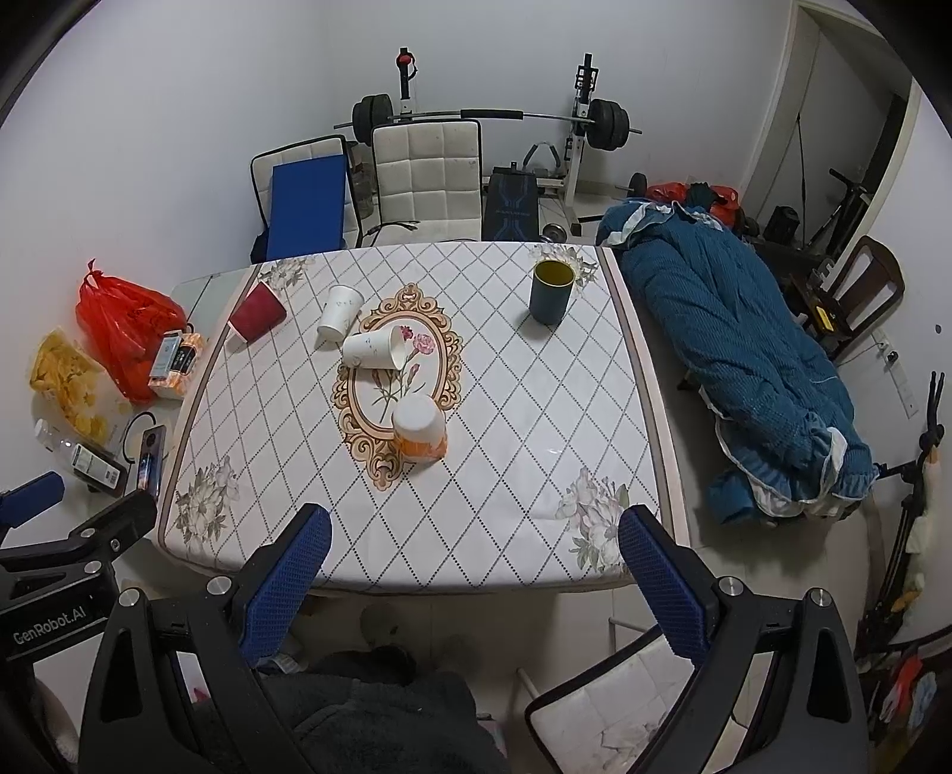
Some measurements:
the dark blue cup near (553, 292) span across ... 66 mm
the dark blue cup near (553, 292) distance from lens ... 568 mm
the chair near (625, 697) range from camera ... 525 mm
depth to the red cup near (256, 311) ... 602 mm
